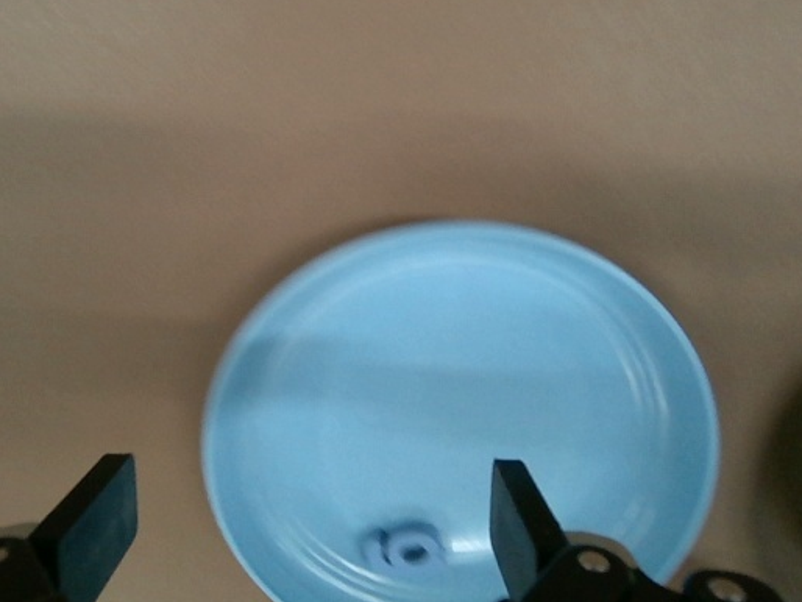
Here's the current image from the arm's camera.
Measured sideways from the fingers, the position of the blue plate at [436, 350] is 4.4 cm to the right.
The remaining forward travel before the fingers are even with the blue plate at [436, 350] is 8.2 cm.
